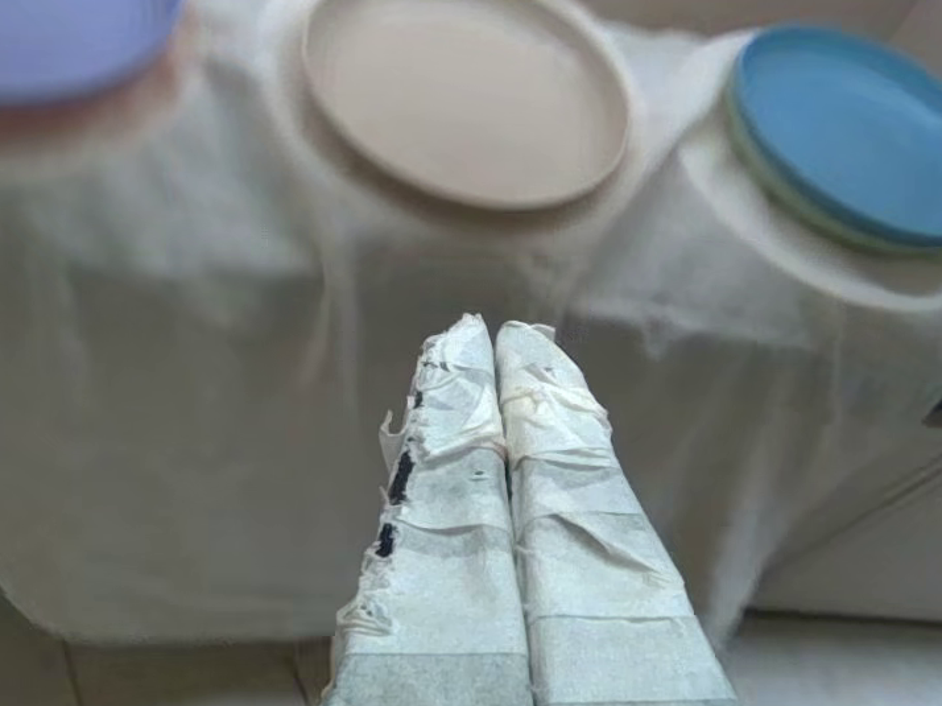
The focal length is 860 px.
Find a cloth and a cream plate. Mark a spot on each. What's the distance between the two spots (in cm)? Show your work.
Cloth: at (41, 329), depth ≈ 43.6 cm
Cream plate: at (463, 71), depth ≈ 52.3 cm
Gap across the image ≈ 27.3 cm
Depth gap = 52.3 − 43.6 = 8.7 cm
Total distance = √(gap across the image² + depth gap²) = √(27.3² + 8.7²) = 28.7 cm
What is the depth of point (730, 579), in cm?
64.8
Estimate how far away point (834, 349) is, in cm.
52.8
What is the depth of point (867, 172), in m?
0.571
